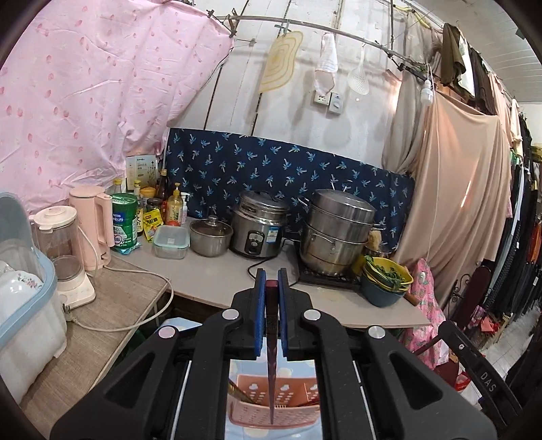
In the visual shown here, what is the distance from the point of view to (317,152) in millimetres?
1021

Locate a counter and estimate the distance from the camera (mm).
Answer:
[216, 274], 731 mm

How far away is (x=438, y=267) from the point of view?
1.015m

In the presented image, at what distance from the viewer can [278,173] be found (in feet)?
3.477

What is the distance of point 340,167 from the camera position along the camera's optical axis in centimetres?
104.0

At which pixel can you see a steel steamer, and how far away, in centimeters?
(337, 232), 75.2 centimeters

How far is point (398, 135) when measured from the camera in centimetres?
101.1

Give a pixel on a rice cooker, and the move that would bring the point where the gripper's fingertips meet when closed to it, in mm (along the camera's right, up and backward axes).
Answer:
(259, 233), offset (-51, -24, -722)

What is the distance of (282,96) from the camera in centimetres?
104.5

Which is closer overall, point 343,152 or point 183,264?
point 183,264

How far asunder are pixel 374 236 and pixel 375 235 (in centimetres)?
1.2

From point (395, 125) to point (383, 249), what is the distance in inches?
29.69

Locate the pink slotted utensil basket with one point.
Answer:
(291, 409)

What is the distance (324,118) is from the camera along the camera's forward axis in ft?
3.542

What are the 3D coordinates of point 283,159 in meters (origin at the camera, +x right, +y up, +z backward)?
(0.058, 0.308, -1.037)

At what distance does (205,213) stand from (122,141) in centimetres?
63.3

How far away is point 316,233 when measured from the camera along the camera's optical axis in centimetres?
79.2

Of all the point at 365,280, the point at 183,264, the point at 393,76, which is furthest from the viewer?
the point at 393,76

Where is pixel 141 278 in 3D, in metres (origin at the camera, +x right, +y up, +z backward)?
(-0.403, -0.183, -0.535)

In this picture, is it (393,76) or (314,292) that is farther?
(393,76)

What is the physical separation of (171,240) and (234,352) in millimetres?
777

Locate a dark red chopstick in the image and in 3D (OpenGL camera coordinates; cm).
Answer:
(271, 365), at (0.0, -9.4, -11.0)
